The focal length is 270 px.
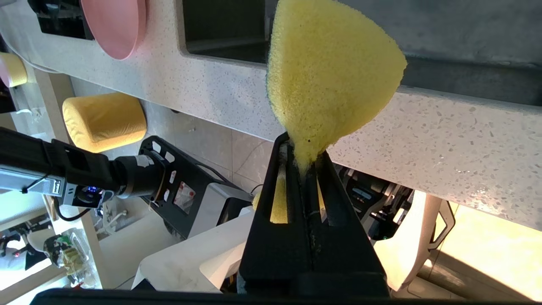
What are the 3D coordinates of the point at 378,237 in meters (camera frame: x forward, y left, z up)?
(1.064, -0.417, -0.323)

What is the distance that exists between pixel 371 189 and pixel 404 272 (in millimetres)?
334

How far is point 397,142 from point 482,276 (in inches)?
46.17

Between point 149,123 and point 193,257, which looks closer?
point 193,257

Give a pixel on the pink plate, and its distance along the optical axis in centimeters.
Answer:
(114,25), 52.6 centimeters

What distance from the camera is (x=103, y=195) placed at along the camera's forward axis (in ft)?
1.618

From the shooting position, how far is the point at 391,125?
28.3 centimetres

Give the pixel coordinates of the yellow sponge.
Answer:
(330,67)

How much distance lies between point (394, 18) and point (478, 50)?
0.129 m

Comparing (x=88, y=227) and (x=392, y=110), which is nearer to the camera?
(x=392, y=110)

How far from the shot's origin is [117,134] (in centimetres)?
211.2

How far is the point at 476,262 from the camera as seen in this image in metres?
1.075

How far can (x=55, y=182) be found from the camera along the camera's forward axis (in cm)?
42.4

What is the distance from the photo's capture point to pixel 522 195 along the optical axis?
23.2 centimetres

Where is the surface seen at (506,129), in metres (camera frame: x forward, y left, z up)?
(0.226, -0.197, 0.021)

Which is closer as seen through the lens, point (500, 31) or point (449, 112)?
point (449, 112)

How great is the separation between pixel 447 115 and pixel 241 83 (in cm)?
25.5

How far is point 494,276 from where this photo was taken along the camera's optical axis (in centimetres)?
104.8

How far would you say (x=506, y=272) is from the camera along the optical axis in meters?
1.021
